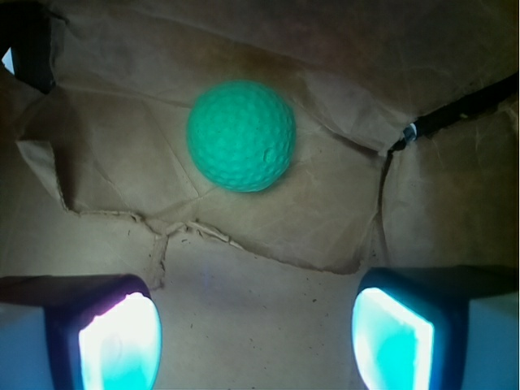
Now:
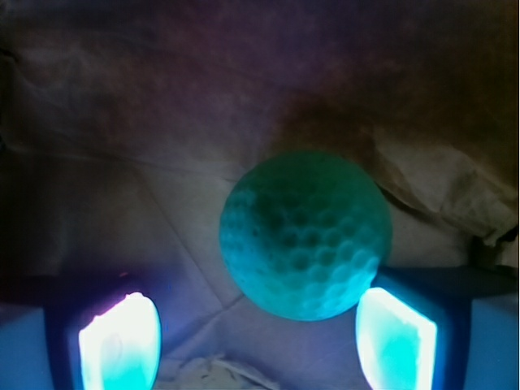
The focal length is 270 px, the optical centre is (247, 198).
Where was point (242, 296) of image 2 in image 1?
[212, 188]
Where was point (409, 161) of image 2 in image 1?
[328, 96]
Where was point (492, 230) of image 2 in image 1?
[383, 144]
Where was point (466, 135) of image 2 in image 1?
[361, 75]
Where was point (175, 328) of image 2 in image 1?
[165, 205]
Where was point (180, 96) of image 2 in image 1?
[173, 48]
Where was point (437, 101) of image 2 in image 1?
[335, 50]
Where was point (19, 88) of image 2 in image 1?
[68, 41]
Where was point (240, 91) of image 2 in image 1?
[211, 45]
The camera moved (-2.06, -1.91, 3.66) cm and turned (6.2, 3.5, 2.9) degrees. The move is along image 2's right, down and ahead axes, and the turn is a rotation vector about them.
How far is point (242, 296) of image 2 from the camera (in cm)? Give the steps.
In image 1: (212, 188)
Lens distortion: small
Corrected for the turn = (212, 188) rotated by (-6.2, -3.5, -2.9) degrees = (195, 220)
Disparity in y = 220 - 296 = -76 px
Pixels from centre = 220 - 198 = 22 px
Depth = (focal length * move down - pixels from centre * move ahead) / disparity = (270 * (-1.91) - 22 * 3.66) / (-76) = (-515.7 - 80.52) / (-76) = -596.22 / (-76) = 7.8 cm
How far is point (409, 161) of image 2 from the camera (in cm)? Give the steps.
In image 1: (328, 96)
Lens distortion: too large to triangulate
Estimated depth: about 7.1 cm
